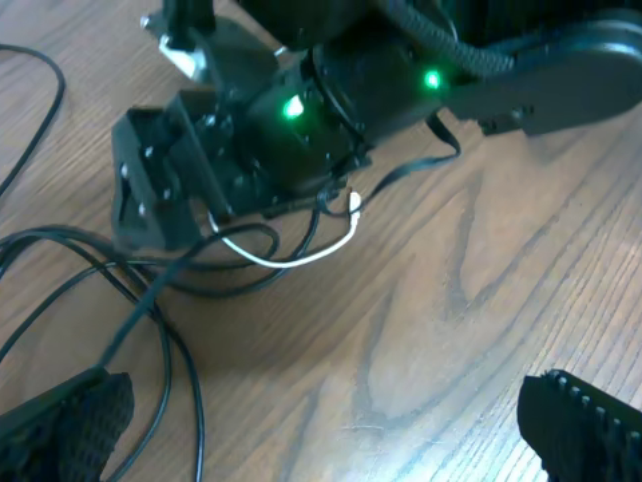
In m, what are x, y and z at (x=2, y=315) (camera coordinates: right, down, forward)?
(-0.233, 0.054, 0.317)

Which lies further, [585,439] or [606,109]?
[606,109]

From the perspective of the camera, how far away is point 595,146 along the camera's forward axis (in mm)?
325

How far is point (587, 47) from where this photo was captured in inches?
4.38

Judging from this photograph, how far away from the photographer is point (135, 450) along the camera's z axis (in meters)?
0.28

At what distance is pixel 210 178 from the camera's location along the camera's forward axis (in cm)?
19.7

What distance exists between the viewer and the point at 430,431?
26.9cm

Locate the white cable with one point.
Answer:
[318,255]

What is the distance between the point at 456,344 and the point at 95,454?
24.3 cm

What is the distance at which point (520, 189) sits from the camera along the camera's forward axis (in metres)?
0.32

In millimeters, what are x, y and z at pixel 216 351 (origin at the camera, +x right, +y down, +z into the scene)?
(-71, 75, 296)

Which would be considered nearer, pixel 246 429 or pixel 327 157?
pixel 327 157

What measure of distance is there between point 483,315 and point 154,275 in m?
0.23

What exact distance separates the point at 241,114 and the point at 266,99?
0.062 feet

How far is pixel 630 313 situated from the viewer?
0.28m

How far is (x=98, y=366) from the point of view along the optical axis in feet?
0.98

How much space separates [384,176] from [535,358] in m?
0.16

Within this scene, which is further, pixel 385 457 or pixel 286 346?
pixel 286 346
